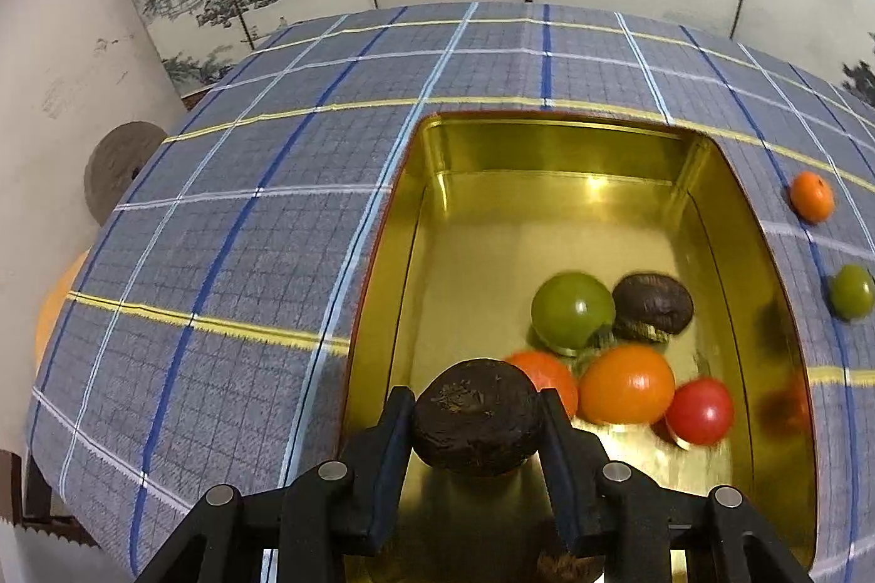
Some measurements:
the move from the tangerine near [629, 384] to the red tomato near [698, 415] in camera left/right, up/down, forward/back?
A: 3.1 cm right; 1.4 cm down; 0.5 cm back
B: 3.1 cm left; 1.4 cm down; 0.5 cm back

A

To put the dark wrinkled round fruit near [476, 423] where the red tomato near [698, 415] is, should it go right or left in the photo?
A: left
B: right

B

Check this for me: is the dark wrinkled round fruit near [476, 423] narrower than 1.7 cm?
A: Yes
B: No

B

